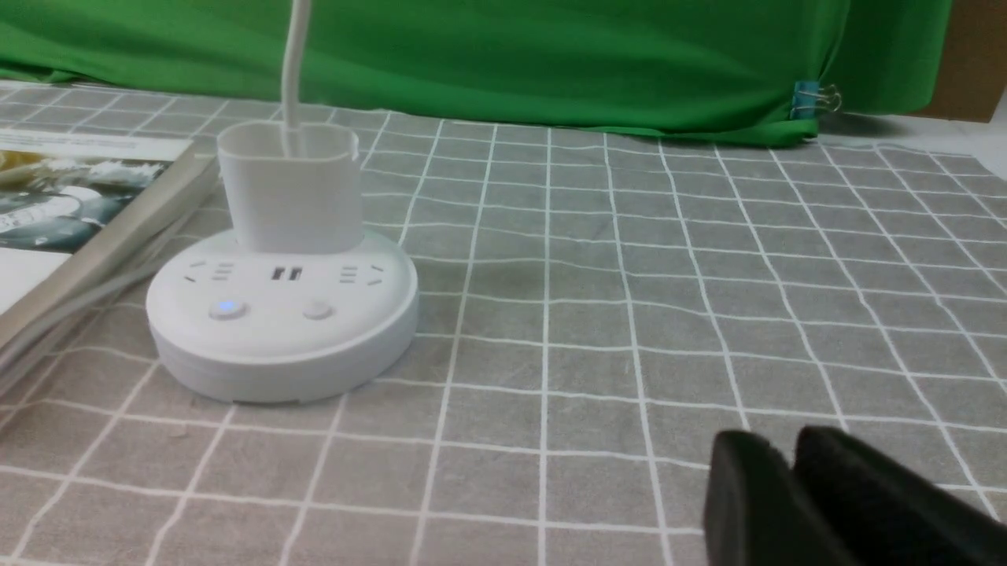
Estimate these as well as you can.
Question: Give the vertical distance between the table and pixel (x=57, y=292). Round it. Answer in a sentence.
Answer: It's 2 cm up.

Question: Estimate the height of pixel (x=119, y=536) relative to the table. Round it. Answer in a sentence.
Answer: It's 0 cm up.

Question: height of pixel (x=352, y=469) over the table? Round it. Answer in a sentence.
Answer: Its height is 0 cm.

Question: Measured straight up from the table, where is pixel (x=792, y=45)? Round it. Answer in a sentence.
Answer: Its height is 9 cm.

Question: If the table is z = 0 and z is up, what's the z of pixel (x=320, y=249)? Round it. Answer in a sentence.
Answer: It's 3 cm up.

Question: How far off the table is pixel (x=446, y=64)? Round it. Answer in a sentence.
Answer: It's 4 cm up.

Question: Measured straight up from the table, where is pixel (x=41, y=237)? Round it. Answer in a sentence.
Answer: It's 3 cm up.

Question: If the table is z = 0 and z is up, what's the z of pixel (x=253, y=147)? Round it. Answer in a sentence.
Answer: Its height is 8 cm.

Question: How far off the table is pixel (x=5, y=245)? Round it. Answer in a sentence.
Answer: Its height is 3 cm.

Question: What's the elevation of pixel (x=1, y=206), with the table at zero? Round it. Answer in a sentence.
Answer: Its height is 4 cm.

